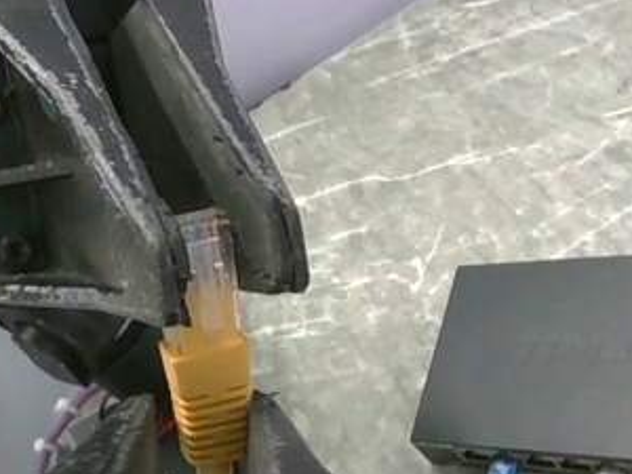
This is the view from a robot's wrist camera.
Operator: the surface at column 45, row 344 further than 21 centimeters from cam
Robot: Yes.
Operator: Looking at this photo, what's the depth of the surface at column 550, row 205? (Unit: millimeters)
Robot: 463 millimeters.
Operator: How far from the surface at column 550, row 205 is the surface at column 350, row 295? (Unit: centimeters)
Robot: 12.2 centimeters.
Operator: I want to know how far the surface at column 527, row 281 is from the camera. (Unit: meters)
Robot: 0.409 meters.
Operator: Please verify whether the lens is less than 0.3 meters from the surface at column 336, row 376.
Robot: No.
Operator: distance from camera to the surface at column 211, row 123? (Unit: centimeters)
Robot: 13.1 centimeters.
